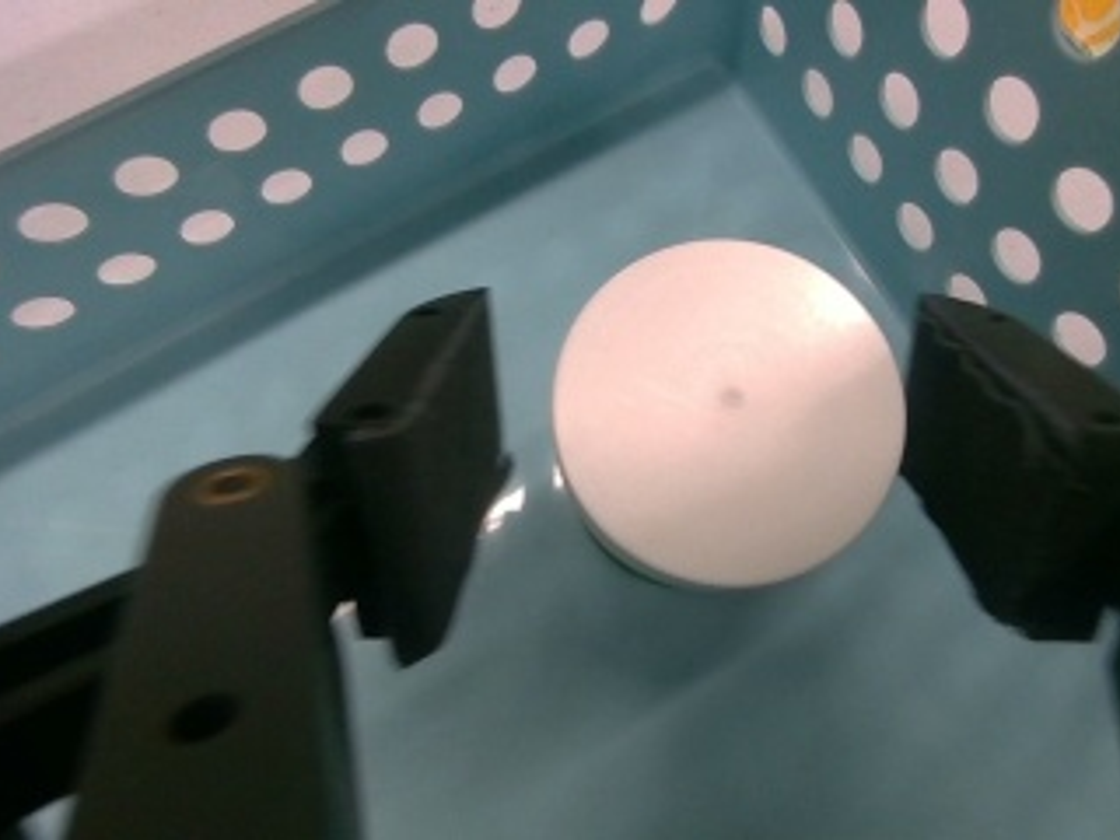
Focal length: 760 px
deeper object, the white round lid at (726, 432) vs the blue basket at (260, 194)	blue basket
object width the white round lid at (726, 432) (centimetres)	4.0
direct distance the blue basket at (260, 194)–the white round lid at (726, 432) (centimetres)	9.4
